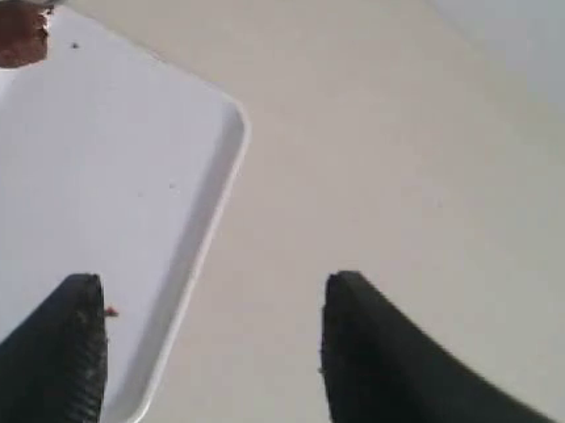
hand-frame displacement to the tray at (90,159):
0.085 m to the left, 0.106 m down, 0.339 m forward
